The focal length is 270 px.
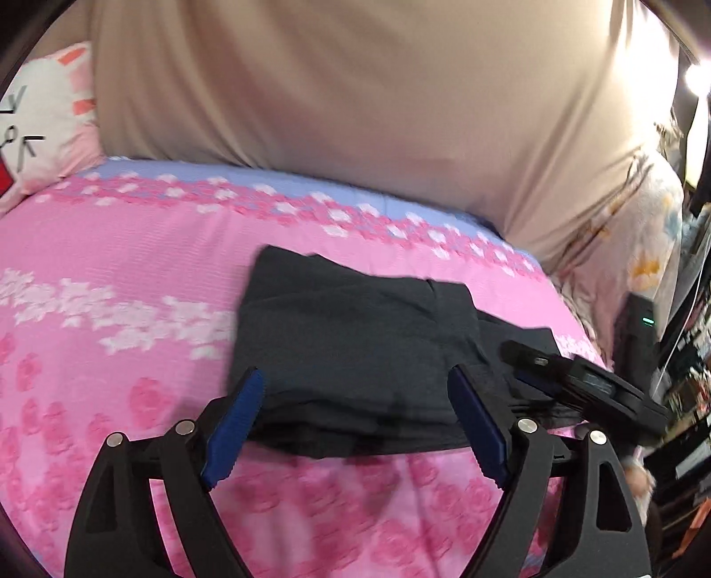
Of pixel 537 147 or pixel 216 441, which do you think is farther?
pixel 537 147

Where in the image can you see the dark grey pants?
(351, 351)

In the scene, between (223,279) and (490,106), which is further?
(490,106)

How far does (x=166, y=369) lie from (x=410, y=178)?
53.3 centimetres

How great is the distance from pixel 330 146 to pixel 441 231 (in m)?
0.278

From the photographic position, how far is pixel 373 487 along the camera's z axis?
0.504 ft

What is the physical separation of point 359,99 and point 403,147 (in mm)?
124

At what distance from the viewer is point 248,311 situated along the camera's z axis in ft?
0.711

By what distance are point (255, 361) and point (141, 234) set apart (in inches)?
9.29

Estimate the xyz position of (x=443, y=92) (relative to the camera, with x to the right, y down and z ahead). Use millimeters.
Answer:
(150, -349, 351)

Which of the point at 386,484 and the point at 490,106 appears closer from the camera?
the point at 386,484

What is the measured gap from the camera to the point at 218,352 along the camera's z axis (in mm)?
194

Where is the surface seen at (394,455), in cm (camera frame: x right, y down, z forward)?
(2.9, 11.7, 17.7)

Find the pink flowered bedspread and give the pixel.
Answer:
(111, 249)

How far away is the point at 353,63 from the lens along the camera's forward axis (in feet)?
1.014

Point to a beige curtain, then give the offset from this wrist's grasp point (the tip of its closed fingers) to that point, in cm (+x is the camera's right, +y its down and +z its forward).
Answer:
[356,89], offset (0.2, -36.9, 21.6)

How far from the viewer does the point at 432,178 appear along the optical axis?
519 mm

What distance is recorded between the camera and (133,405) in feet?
0.435

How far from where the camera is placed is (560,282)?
0.653 m

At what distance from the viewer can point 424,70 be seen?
31.8 centimetres
